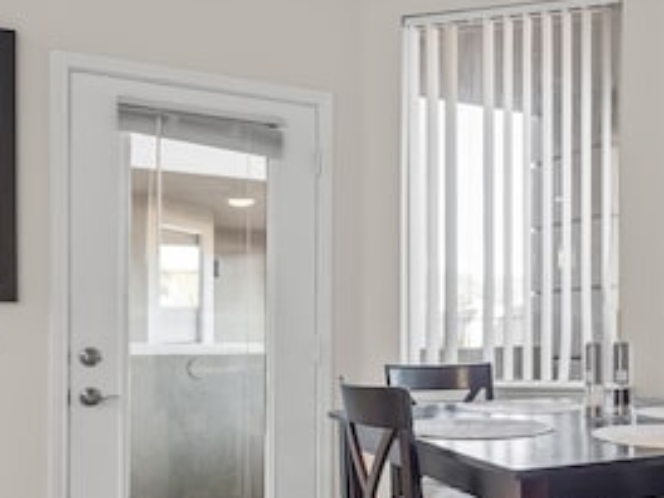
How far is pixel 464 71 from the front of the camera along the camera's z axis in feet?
11.2

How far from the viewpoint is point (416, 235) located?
3.40 m

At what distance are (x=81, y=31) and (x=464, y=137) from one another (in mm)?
1391

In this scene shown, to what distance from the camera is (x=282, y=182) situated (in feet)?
10.8

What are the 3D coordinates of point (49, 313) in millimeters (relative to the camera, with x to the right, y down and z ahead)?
(-910, 227, 2977)

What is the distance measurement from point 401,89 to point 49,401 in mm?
1737

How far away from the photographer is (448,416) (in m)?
2.14

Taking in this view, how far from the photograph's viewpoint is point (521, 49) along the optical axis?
131 inches

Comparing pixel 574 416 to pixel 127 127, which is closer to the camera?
pixel 574 416

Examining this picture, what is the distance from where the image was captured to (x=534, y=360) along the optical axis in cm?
317

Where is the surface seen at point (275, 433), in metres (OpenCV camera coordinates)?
(-0.21, 0.70, 3.19)

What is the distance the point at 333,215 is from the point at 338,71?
57 centimetres

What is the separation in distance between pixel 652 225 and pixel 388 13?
136cm

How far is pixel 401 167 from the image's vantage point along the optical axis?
3.41 meters

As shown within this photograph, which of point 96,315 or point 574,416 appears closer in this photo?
point 574,416

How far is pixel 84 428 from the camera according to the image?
298 centimetres

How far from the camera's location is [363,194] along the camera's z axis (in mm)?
3425

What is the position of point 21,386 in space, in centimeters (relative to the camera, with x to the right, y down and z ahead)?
(-99, 46, 293)

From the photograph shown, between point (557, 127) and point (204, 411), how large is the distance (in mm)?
1718

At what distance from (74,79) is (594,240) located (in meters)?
1.92
